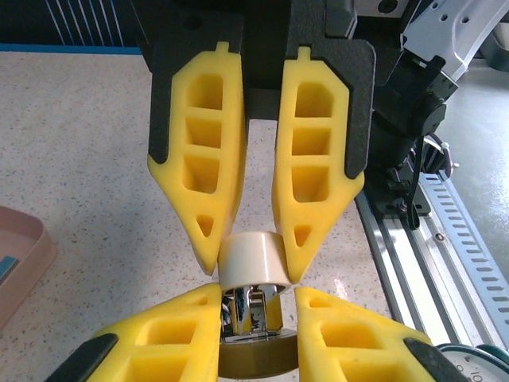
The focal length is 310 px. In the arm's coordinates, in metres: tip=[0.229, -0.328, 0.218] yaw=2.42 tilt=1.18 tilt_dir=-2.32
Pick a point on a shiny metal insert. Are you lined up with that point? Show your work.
Shiny metal insert: pixel (254, 309)
Where the gripper would land if lowered straight down: (258, 304)
Error right in the picture ~ -0.001 m
Error up in the picture ~ -0.003 m
Picture right, in the arm's axes = (cos(yaw), sin(yaw)) = (cos(2.42), sin(2.42)) = (-0.751, 0.661)
Picture up, in the arm's axes = (-sin(yaw), cos(yaw)) = (-0.661, -0.751)
Move = error right * picture right + error up * picture up = -0.001 * (-0.751, 0.661) + (-0.003) * (-0.661, -0.751) = (0.003, 0.002) m
New position = tip + move = (0.229, -0.328) + (0.003, 0.002) = (0.232, -0.326) m
Length of the move = sqrt(0.003**2 + 0.002**2) = 0.004 m
Lined up (within 0.02 m)? 0.004 < 0.02, so yes
